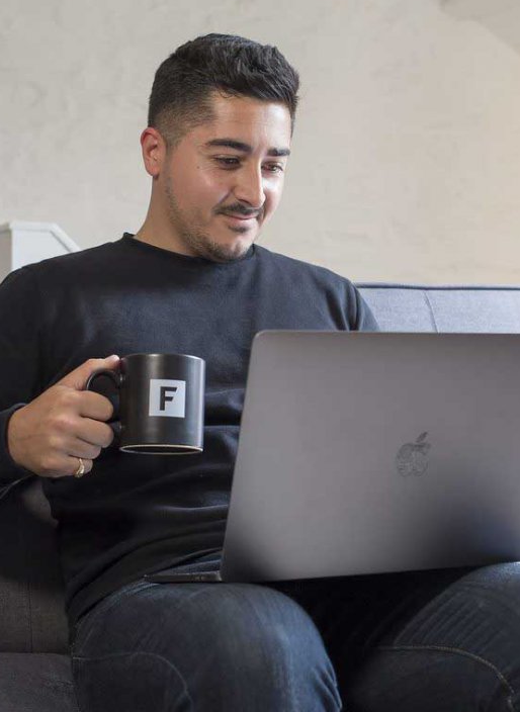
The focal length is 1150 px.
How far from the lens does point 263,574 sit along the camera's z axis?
1.09m

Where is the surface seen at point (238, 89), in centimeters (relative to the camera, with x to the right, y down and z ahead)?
(-3, -36, 155)

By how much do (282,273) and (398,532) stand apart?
0.60m

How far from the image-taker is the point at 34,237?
7.83ft

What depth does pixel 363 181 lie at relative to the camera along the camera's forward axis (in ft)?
12.1

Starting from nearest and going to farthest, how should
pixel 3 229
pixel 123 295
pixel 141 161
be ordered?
pixel 123 295 < pixel 3 229 < pixel 141 161

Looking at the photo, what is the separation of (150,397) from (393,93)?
283 cm

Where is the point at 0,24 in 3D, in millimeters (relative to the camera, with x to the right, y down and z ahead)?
(-733, -936, 3263)

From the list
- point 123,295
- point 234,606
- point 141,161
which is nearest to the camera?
point 234,606

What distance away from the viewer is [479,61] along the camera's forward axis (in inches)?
151

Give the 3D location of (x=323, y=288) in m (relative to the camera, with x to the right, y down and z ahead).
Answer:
(0.09, -0.10, 1.65)

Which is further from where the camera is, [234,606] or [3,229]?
[3,229]

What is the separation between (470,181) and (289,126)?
7.60ft

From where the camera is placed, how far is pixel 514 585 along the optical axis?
1.17 meters

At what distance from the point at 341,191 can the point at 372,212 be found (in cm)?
13

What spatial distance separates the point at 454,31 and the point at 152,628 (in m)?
3.17

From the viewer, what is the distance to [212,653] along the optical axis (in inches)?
38.7

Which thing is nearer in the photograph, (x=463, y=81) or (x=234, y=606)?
(x=234, y=606)

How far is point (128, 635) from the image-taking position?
42.6 inches

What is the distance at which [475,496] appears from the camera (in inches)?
44.5

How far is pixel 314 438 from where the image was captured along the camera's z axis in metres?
1.01

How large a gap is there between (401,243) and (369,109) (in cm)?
44

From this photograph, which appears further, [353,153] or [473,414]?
[353,153]
